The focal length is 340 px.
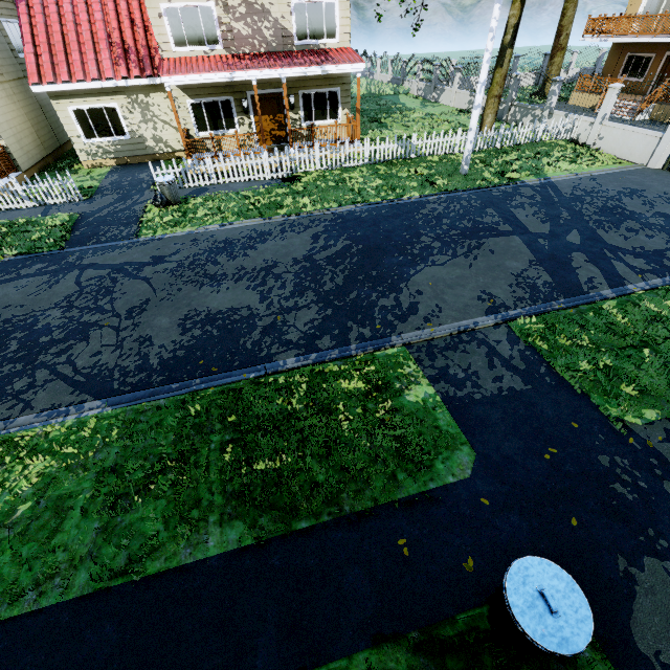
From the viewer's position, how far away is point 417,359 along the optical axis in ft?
20.8

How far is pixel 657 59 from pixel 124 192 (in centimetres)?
3212

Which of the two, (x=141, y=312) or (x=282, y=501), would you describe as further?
(x=141, y=312)

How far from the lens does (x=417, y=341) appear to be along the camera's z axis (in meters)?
6.74

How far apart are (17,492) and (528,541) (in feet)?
22.2

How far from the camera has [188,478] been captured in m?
4.70

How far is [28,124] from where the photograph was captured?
1591 cm

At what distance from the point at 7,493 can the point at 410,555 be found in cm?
553

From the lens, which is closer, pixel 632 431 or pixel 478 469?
pixel 478 469

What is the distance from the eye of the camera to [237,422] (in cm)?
538

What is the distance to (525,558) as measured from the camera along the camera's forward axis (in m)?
3.08

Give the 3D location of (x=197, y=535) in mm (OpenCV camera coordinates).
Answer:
(-1710, 2490, 4160)

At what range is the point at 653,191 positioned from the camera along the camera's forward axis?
39.4 ft

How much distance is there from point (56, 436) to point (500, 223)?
39.7 ft

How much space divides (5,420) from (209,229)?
744cm

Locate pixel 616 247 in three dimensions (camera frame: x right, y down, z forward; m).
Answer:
(7.70, -2.40, 9.18)

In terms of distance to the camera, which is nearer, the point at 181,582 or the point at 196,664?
the point at 196,664

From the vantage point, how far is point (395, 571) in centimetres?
379

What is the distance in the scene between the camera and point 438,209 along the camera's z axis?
1152cm

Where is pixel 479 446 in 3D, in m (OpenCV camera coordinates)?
(2.12, 1.63, 4.89)

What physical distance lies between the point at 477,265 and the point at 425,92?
91.4ft

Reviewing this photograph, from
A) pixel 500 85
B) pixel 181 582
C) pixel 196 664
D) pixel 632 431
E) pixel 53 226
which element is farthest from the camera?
pixel 500 85

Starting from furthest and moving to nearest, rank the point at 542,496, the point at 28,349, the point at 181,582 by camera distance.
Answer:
the point at 28,349, the point at 542,496, the point at 181,582
